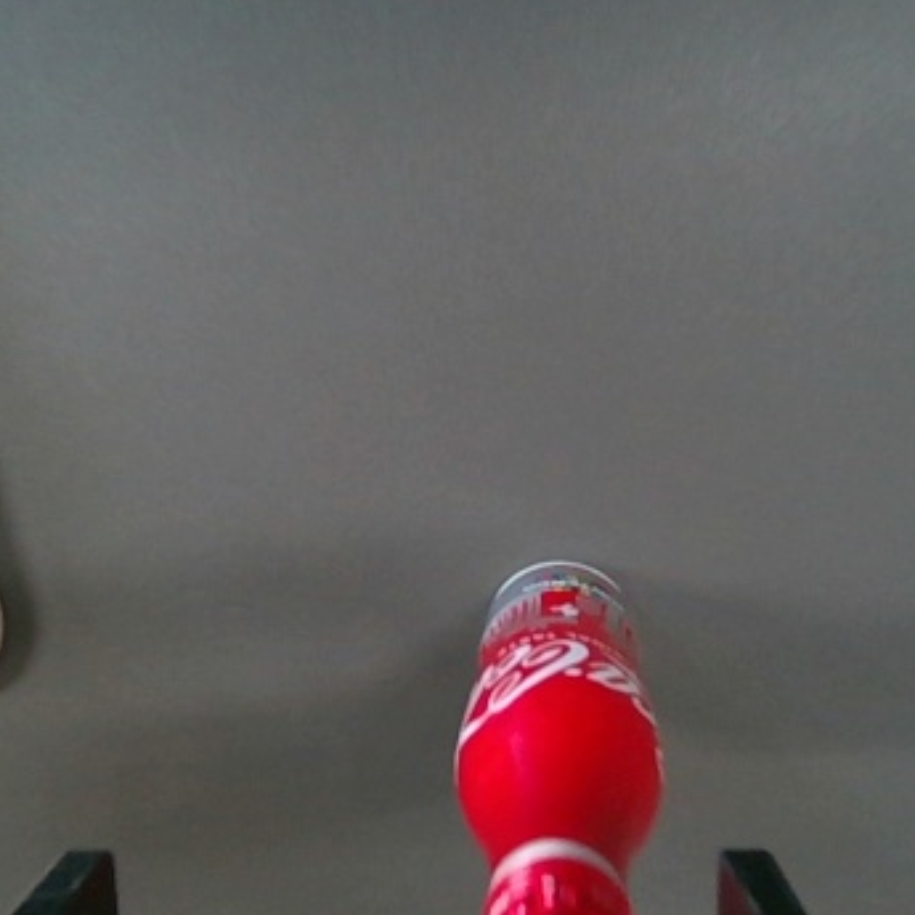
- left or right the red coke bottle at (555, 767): right
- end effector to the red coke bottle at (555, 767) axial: 2 in
